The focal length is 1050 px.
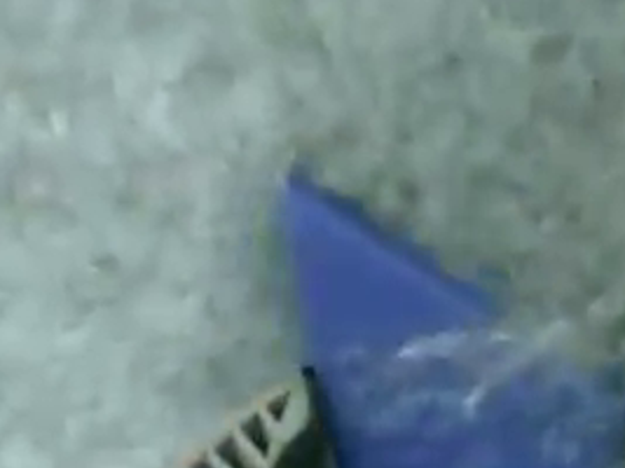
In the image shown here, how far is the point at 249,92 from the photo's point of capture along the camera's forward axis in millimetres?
111

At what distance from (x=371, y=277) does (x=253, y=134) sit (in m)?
0.019

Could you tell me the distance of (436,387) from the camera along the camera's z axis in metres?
0.113

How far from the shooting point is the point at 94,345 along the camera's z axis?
0.118 metres

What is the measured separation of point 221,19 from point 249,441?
43 millimetres

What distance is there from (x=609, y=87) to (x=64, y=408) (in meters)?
0.069

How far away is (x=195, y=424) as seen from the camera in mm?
120

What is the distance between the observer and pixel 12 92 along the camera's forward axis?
0.367 ft

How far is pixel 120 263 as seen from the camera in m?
0.116

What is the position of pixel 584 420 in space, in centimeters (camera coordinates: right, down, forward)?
(3.0, 2.1, 11.4)

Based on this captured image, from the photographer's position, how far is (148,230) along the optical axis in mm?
115

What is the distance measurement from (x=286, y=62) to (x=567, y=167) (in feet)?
0.104

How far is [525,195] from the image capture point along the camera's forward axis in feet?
0.372

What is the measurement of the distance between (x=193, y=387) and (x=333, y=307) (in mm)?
19

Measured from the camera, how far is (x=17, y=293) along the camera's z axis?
0.117 metres

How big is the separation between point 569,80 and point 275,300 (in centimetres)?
4.0

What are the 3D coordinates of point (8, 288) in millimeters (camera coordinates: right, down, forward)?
(-32, 6, 117)

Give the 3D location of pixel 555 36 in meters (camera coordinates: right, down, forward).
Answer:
(0.025, -0.021, 0.109)
